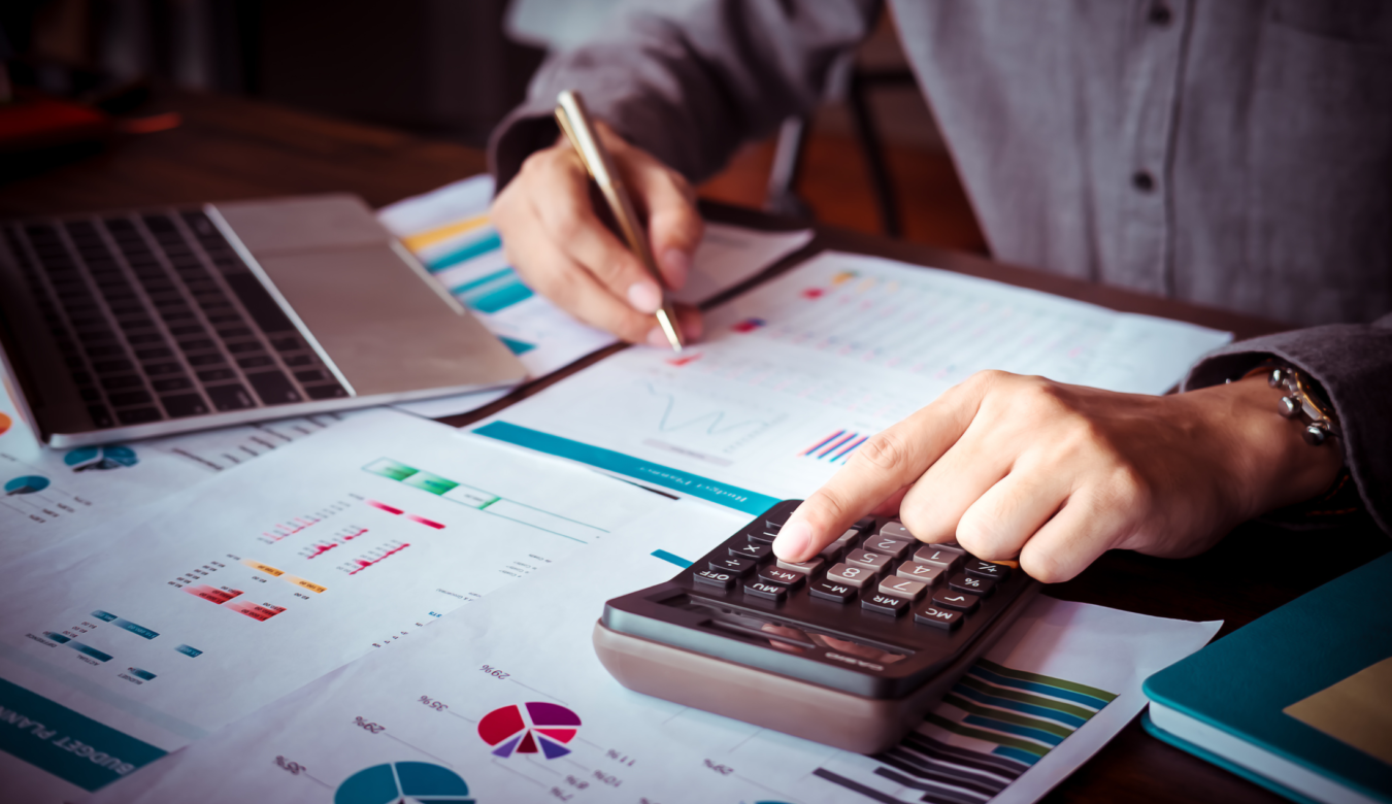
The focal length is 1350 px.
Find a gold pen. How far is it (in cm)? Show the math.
Pixel: (615, 198)
Opposite edges: (564, 92), (684, 345)
Span in the image = √((684 - 564)² + (345 - 92)²) = 280 px
Actual span ≈ 12.3 cm
Depth = focal length · actual span / span in the image = 1350 · 12.3 / 280 = 59.3 cm
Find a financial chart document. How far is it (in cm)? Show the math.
Pixel: (831, 376)
Opposite edges: (475, 432), (1227, 337)
Span in the image = √((1227 - 475)² + (432 - 337)²) = 758 px
Actual span ≈ 30.8 cm
Depth = focal length · actual span / span in the image = 1350 · 30.8 / 758 = 54.9 cm
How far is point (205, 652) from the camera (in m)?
0.383
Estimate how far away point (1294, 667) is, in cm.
36.6
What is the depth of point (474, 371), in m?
0.536
